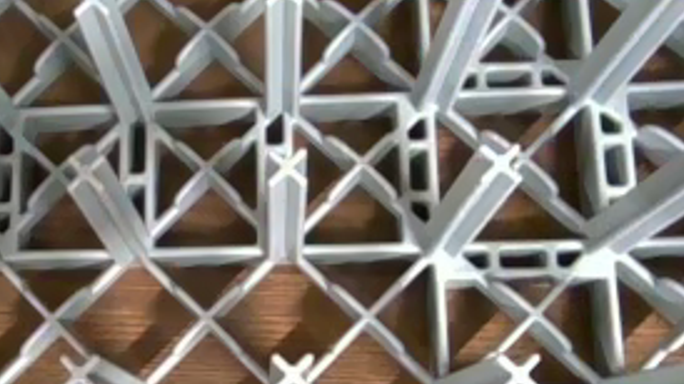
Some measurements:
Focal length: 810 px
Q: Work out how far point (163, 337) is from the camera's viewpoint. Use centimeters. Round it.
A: 29
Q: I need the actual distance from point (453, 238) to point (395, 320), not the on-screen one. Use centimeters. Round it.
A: 4
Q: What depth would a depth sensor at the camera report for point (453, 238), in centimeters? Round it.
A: 27
